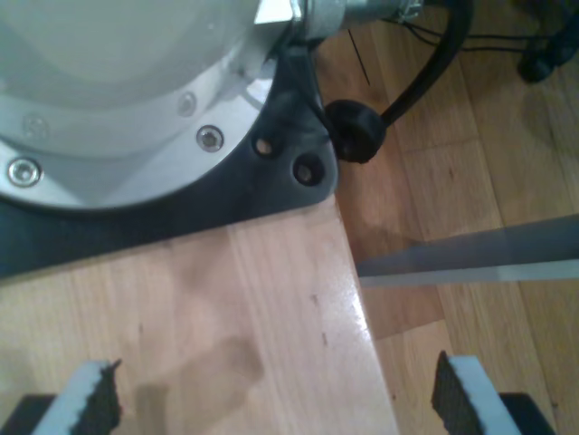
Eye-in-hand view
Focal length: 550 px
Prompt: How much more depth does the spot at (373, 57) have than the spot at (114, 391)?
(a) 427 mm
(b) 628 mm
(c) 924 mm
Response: (c)

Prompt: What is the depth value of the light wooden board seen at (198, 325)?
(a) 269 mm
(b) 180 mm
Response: (b)

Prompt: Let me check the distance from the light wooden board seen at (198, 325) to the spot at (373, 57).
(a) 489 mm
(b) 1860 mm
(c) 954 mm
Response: (c)

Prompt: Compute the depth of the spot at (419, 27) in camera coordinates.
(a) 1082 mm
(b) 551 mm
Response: (a)

